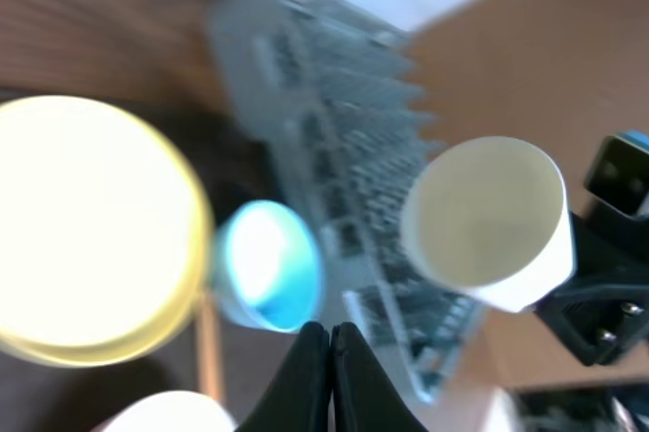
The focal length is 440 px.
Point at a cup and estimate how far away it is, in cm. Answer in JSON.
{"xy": [486, 232], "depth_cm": 20.5}
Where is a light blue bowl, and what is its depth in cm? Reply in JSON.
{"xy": [268, 277], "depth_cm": 44.4}
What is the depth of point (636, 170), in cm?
25.5
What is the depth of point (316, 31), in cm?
58.7
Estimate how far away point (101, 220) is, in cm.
32.1
